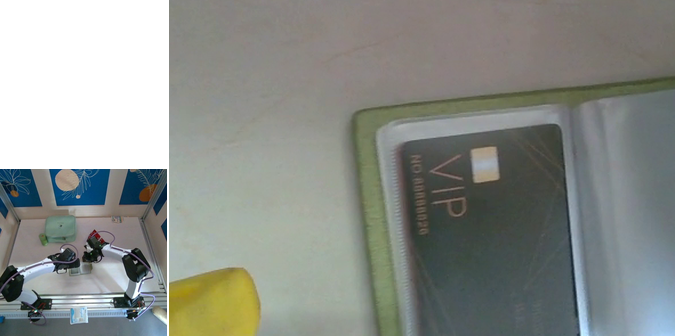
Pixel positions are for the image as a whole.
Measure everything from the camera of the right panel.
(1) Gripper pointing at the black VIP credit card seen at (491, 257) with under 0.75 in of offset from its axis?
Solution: no
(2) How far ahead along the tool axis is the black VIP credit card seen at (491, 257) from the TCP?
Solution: 45 mm
